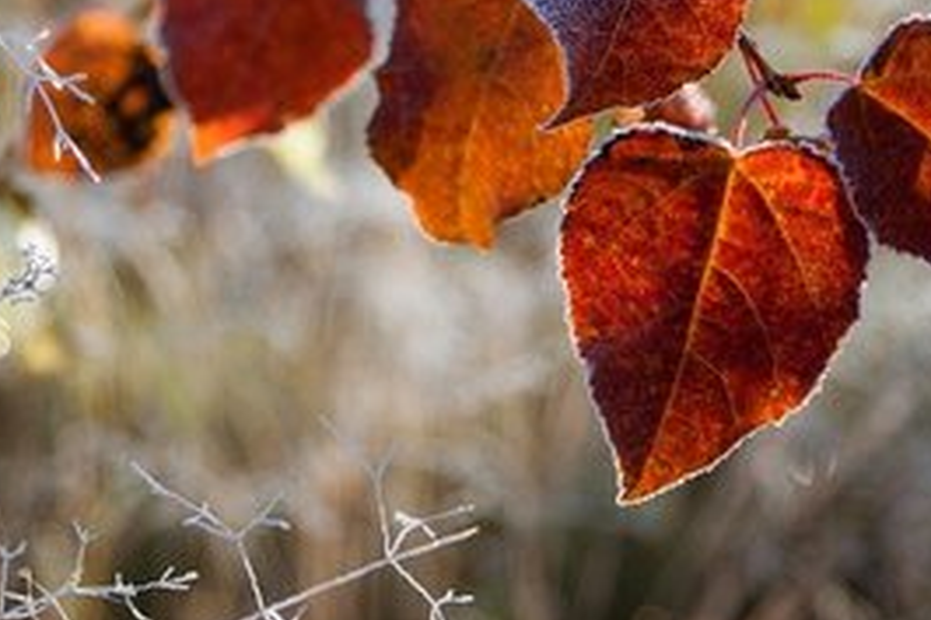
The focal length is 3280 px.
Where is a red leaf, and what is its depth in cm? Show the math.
Pixel: (705, 292)
Edges: (649, 495), (743, 152)
Apparent size = sqrt((743 - 649)**2 + (495 - 152)**2) = 356 px
Actual size ~ 5.4 cm
Distance = focal length * actual size / apparent size = 3280 * 5.4 / 356 = 49.8 cm
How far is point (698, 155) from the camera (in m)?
0.497
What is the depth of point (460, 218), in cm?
54.2
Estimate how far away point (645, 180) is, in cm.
49.5
